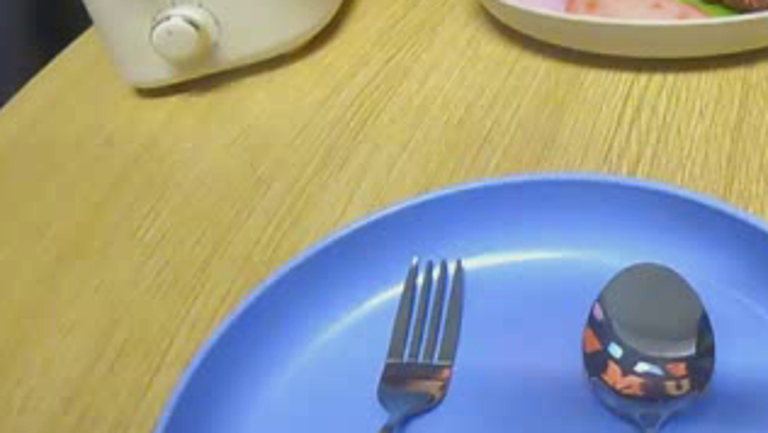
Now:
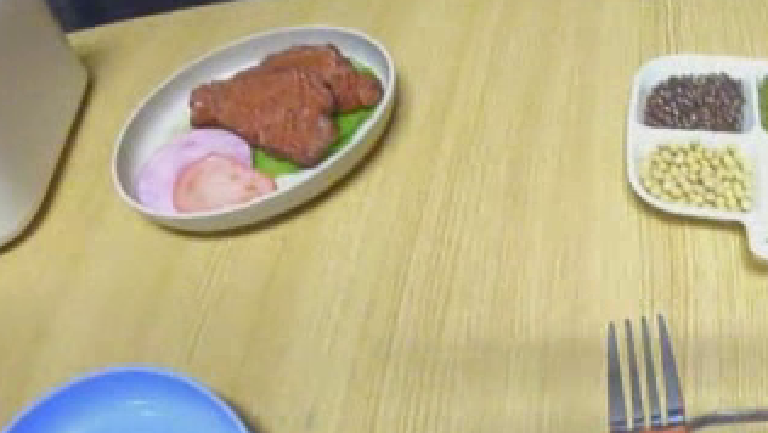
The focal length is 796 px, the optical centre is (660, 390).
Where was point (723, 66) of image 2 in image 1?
out of view
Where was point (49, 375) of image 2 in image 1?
[346, 214]
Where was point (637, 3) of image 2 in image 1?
out of view
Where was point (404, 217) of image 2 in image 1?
out of view
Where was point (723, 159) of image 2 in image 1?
out of view
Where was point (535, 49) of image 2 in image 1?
out of view
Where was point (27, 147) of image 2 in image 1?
out of view
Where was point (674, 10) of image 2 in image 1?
out of view
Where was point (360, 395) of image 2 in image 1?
out of view
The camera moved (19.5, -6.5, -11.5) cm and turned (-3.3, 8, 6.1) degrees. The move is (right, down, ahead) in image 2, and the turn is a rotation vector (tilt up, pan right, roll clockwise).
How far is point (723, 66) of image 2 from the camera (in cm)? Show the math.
Match in image 1: out of view, so can't triangulate
Estimated depth ≈ 48.6 cm
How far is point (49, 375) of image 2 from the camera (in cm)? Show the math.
Match in image 1: (346, 214)
Lens distortion: too large to triangulate
Estimated depth ≈ 36.4 cm
